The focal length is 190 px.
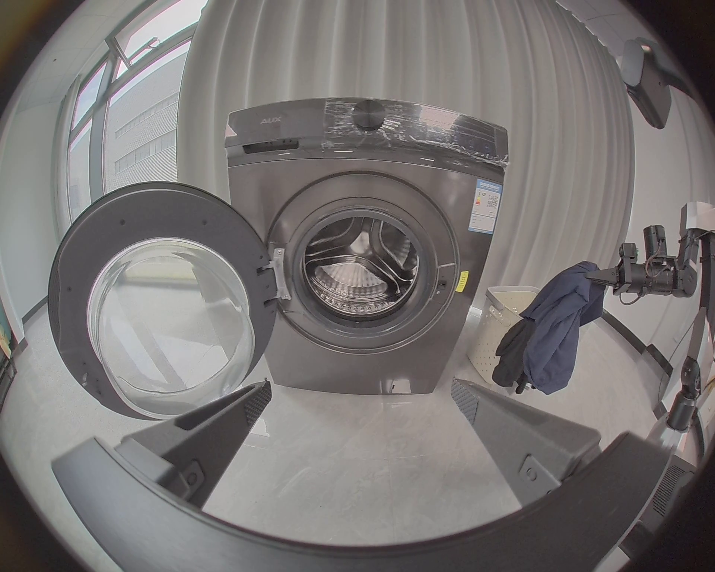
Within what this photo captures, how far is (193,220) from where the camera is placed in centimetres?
23.4

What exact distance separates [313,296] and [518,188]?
3.811ft

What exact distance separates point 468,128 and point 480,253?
265 mm

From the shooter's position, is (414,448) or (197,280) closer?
(197,280)

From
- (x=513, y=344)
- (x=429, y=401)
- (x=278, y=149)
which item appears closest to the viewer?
(x=278, y=149)

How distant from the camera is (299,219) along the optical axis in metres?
0.381

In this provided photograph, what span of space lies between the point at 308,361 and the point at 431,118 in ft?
2.204

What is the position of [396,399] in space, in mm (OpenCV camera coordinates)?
(143, 414, 635)

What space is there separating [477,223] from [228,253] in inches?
19.34

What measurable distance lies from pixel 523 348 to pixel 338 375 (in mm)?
613

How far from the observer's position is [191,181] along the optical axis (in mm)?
727

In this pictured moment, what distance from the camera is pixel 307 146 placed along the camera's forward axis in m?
0.301

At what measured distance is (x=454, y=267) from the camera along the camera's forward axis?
412 millimetres

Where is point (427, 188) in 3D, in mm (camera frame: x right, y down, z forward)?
(134, -186, 334)

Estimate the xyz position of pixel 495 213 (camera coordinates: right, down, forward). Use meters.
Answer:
(0.297, -0.156, 0.345)

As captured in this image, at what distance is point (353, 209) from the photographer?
36.3 cm

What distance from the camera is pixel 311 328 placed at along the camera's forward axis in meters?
0.507

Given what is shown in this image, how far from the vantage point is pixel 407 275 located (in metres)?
0.727

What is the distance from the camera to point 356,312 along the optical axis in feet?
1.870

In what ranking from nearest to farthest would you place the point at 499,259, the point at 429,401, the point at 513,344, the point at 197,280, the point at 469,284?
the point at 197,280, the point at 469,284, the point at 513,344, the point at 429,401, the point at 499,259

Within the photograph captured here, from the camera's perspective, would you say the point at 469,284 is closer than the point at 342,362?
Yes

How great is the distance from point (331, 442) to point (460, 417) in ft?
1.475
